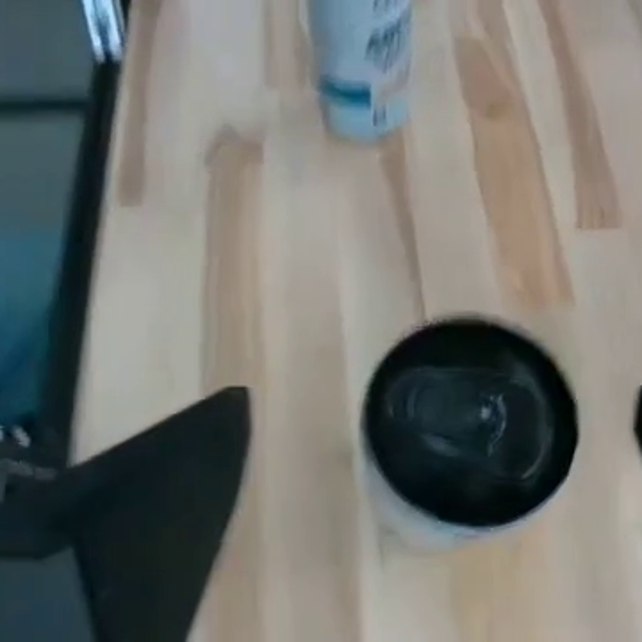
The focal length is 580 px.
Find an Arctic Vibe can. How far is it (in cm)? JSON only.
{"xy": [362, 27], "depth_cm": 29.4}
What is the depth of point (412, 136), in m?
0.379
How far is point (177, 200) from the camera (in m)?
0.354
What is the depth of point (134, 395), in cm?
30.4
